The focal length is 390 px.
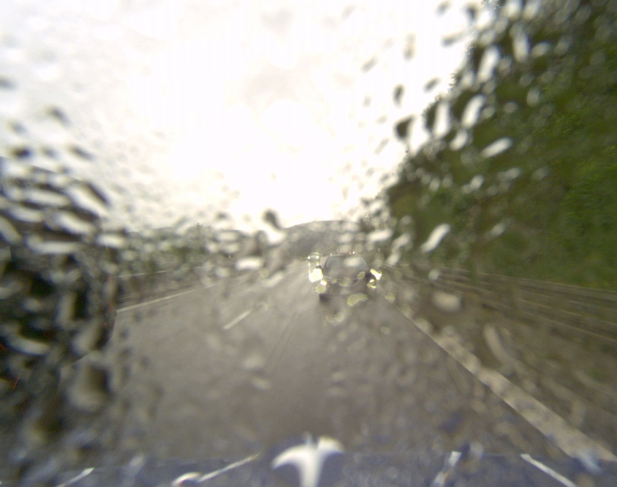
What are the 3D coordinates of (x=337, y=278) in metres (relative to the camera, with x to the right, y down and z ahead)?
(0.90, 1.07, 11.57)

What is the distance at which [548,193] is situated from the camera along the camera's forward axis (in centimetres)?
1229

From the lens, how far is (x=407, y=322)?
8600 millimetres

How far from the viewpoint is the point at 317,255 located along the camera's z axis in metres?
63.7

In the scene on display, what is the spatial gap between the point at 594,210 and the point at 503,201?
5.27 metres

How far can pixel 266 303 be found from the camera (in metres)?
12.9

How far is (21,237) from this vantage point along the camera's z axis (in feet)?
13.4

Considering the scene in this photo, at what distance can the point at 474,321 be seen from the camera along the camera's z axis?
282 inches

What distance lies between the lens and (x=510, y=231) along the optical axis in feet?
45.7

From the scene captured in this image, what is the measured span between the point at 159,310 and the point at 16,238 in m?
8.81

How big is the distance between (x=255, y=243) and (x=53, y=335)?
6669cm

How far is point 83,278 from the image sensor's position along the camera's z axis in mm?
4936

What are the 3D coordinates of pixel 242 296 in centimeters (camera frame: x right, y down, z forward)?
(-249, 208, 1518)

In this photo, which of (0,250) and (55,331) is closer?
(0,250)

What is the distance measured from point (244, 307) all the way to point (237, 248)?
140 ft

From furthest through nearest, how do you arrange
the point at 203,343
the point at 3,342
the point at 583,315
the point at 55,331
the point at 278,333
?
the point at 278,333, the point at 203,343, the point at 583,315, the point at 55,331, the point at 3,342

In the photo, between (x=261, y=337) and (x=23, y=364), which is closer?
(x=23, y=364)

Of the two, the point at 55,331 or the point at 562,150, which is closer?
the point at 55,331

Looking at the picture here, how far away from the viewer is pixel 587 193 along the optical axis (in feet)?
32.2

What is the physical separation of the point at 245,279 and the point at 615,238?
65.2 ft

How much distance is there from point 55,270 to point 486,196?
53.5 ft

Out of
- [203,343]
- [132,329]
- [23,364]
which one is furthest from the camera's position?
[132,329]

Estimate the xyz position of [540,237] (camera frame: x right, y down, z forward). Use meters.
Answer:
(7.56, -0.20, 12.42)
